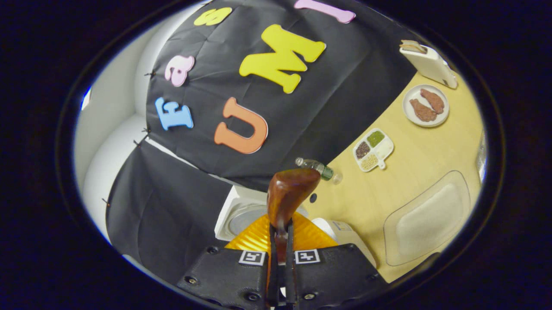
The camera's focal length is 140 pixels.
Tell me how much more distant the spot at x=327, y=205 is than the wooden spoon at pixel x=286, y=197. (Unit: cm) Leave out the unit. Answer: 46.5
Tell me how much more distant the spot at x=230, y=173 is than the spot at x=344, y=103. (Unit: cm) Leave out the unit. Answer: 27.8
How distant is the wooden spoon at pixel x=286, y=197 from the spot at x=230, y=60 in cm? Leave out the unit. Answer: 74.1
depth from camera for the spot at x=353, y=69
(Unit: cm) Leave out the unit. Answer: 42.3
quick q: the spot at x=269, y=98 under 100 cm from the cam? Answer: yep
